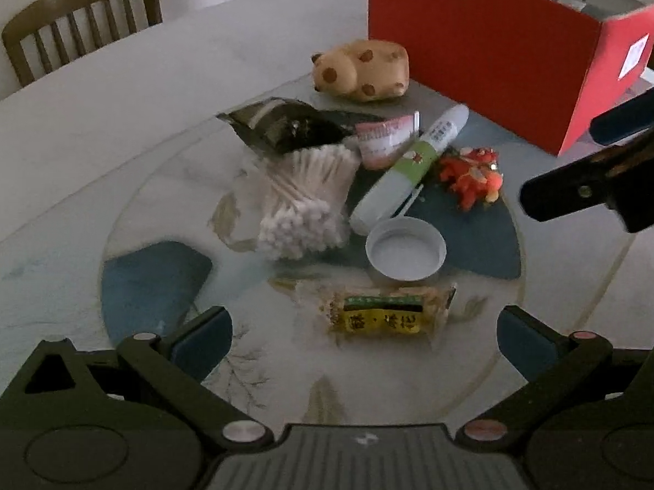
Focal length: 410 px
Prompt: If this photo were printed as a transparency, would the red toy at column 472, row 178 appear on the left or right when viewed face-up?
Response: right

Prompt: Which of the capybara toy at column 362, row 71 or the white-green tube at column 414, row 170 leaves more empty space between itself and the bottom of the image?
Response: the capybara toy

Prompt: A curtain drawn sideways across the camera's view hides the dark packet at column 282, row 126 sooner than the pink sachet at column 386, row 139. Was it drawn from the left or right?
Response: left

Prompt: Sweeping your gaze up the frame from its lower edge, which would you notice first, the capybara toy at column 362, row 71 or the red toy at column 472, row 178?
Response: the red toy

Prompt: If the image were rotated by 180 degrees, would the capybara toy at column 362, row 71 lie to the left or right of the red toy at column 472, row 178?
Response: right

